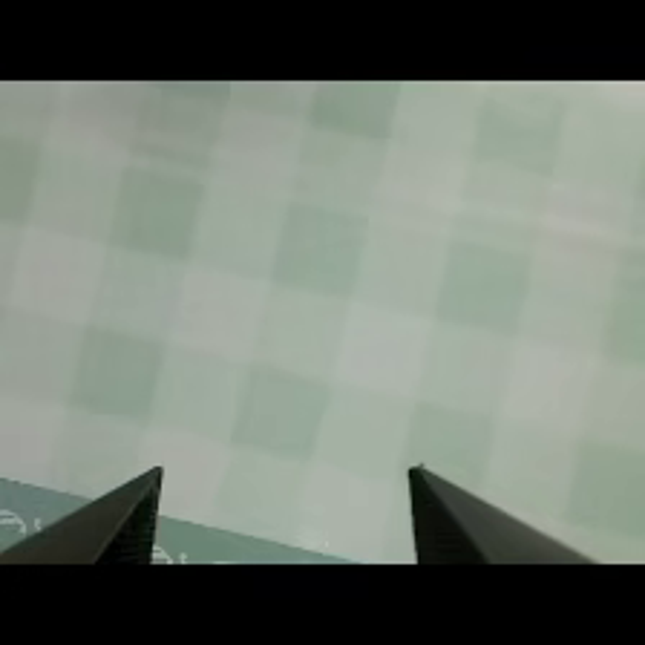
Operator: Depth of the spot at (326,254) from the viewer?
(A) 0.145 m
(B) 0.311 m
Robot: B
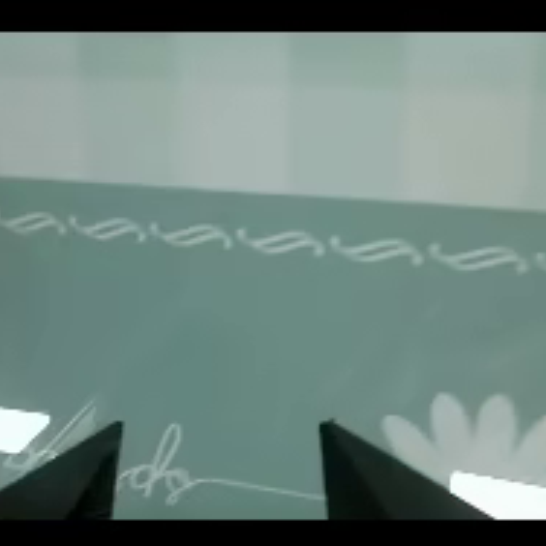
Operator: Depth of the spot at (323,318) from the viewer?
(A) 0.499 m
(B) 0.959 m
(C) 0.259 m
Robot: C
